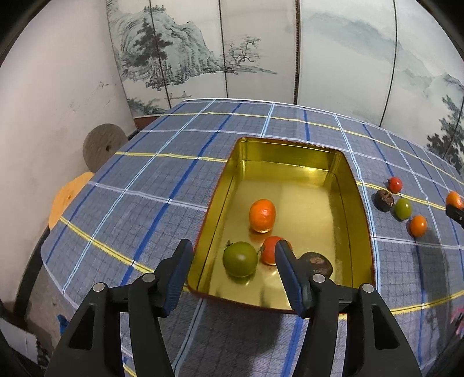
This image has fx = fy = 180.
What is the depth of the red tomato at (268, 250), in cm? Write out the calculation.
True size ≈ 3.0 cm
Endpoints: (265, 263), (273, 235)
Size in pixels = sqrt((273 - 265)^2 + (263 - 235)^2) = 29 px
Depth = focal length * true size / size in pixels = 180 * 3.0 / 29 = 18.6 cm
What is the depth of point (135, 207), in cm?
25.6
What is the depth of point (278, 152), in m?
0.28
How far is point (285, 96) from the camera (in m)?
0.79
